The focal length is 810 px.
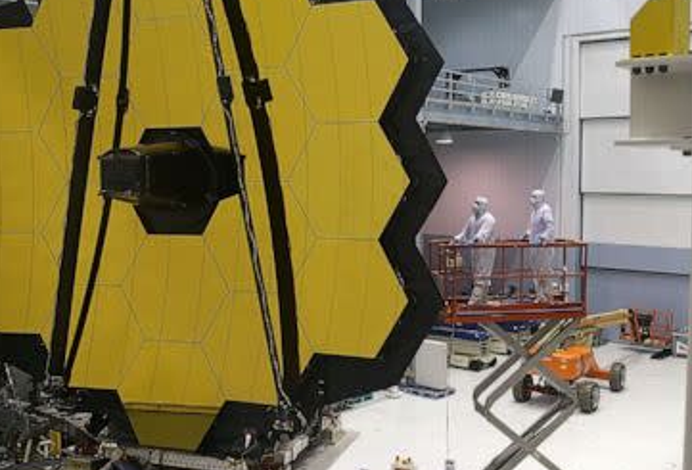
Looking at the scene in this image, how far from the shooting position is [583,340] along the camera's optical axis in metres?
17.8

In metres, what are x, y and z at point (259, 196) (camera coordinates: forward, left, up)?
(4.84, 0.51, 0.23)

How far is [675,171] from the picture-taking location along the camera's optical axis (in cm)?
2183

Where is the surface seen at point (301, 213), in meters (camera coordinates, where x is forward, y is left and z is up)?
(4.75, 0.26, 0.12)

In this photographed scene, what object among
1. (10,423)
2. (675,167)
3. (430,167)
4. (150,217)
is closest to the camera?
(430,167)

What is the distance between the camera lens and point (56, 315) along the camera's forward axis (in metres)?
5.30

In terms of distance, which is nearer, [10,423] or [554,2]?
[10,423]

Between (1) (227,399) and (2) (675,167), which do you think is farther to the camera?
(2) (675,167)

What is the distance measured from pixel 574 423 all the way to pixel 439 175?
12.8 meters

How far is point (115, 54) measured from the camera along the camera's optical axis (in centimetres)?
518

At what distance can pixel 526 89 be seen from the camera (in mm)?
24607

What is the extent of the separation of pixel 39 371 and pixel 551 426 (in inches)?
237

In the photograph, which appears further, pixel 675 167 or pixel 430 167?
pixel 675 167

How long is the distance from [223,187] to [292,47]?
37.7 inches

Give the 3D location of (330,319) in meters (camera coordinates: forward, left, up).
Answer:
(4.71, 0.09, -0.49)

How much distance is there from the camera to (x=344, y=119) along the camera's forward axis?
4536 mm

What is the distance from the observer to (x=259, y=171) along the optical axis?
15.8ft

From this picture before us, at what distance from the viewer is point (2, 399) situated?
12.0 m

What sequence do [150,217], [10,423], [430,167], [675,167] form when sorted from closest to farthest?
[430,167] → [150,217] → [10,423] → [675,167]

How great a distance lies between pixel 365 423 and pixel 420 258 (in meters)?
12.0

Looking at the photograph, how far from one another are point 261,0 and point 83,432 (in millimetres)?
3190

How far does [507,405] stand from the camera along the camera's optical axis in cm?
1708

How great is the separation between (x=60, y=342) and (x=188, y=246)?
3.55 ft
